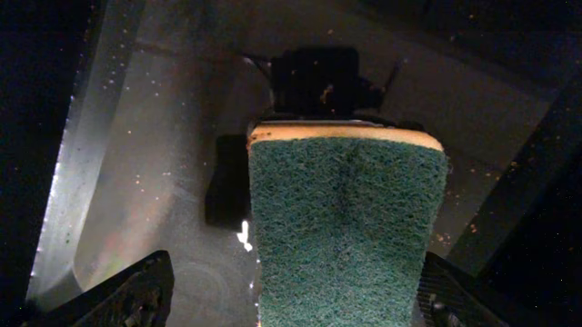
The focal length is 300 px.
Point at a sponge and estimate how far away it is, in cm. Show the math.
Location: (346, 191)
Edges: (254, 232), (430, 232)
Size in pixels = 430 - 254 = 176 px
Physical size ≈ 4.8 cm
Distance = focal length * physical size / size in pixels = 300 * 4.8 / 176 = 8.2 cm
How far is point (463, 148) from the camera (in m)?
0.104
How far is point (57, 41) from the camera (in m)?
0.090
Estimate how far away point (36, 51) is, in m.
0.086
